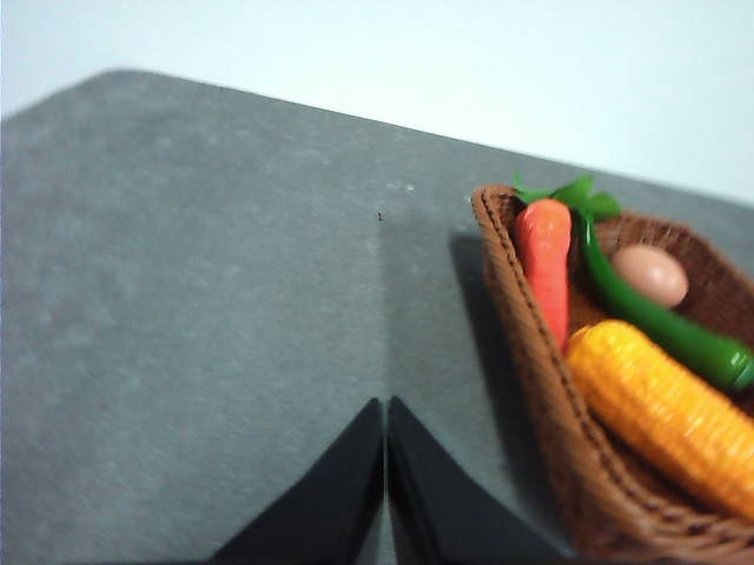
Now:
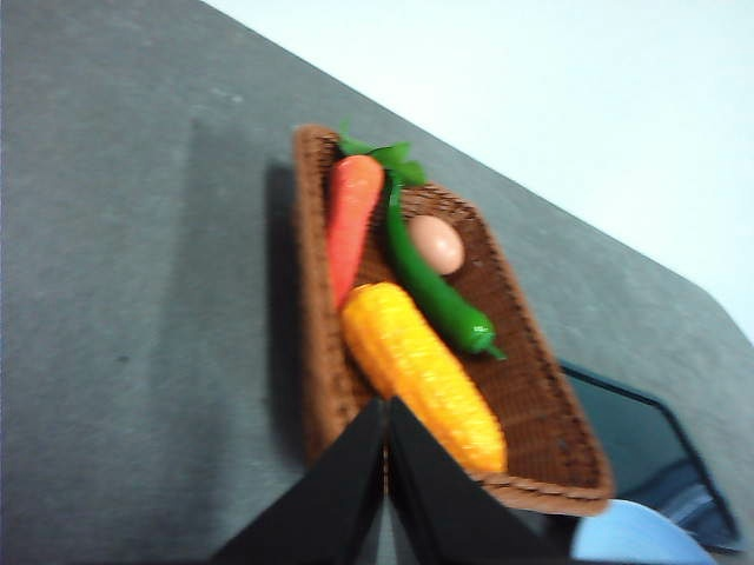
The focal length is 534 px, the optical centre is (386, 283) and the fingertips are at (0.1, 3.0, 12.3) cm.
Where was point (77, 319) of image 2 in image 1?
[315, 402]
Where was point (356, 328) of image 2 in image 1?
[587, 375]
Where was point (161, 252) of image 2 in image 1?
[374, 332]
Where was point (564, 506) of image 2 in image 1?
out of view
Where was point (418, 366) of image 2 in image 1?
[676, 409]
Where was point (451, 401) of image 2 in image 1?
[732, 447]
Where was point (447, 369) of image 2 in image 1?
[713, 407]
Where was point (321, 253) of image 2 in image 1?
[530, 301]
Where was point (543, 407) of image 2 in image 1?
out of view
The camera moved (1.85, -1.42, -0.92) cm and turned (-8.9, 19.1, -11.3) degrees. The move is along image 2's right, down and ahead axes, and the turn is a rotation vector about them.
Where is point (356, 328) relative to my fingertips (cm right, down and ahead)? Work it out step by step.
Same point in image 1: (587, 375)
Lens distortion: small
With the camera's turn undone = (587, 375) rotated by (8.9, -19.1, 11.3) degrees = (387, 306)
Disparity in x = 387 - 356 = 31 px
Pixels from centre = 387 - 386 = 1 px
Depth = (focal length * move right - pixels from centre * move ahead) / disparity = (534 * 1.85 - 1 * (-0.92)) / 31 = (987.9 - (-0.92)) / 31 = 988.82 / 31 = 31.9 cm
Right of the camera = (x - centre x) * depth / focal length = (356 - 386) * 31.9 / 534 = -1.8 cm
Down from the camera = (y - centre y) * depth / focal length = (328 - 283) * 31.9 / 534 = 2.7 cm
From the fingertips = (right, down, depth) - fingertips = (-1.8, 2.7, 31.9) - (0.1, 3.0, 12.3) = (-1.9, -0.3, 19.6) cm
Between the fingers? no
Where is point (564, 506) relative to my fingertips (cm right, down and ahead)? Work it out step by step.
Same point in image 1: out of view, so can't triangulate
Estimated depth: about 28.0 cm
Right of the camera = (x - centre x) * depth / focal length = (564 - 386) * 28.0 / 534 = 9.3 cm
Down from the camera = (y - centre y) * depth / focal length = (506 - 283) * 28.0 / 534 = 11.7 cm
From the fingertips = (right, down, depth) - fingertips = (9.3, 11.7, 28.0) - (0.1, 3.0, 12.3) = (9.2, 8.7, 15.7) cm
Between the fingers? no
